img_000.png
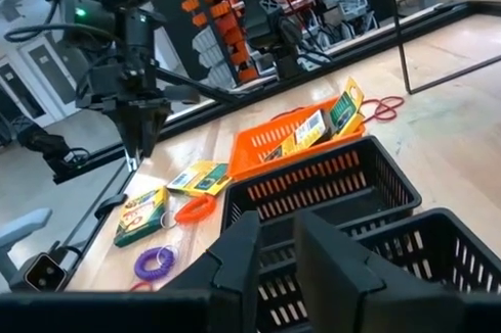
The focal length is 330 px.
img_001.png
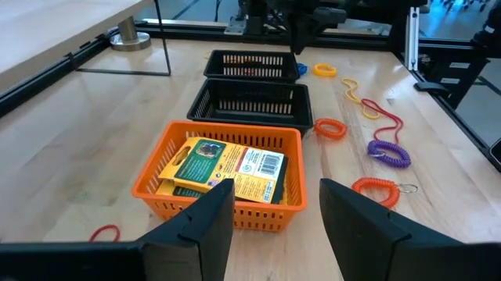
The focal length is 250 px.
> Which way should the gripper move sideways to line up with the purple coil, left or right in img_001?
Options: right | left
right
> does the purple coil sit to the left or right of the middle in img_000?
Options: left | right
left
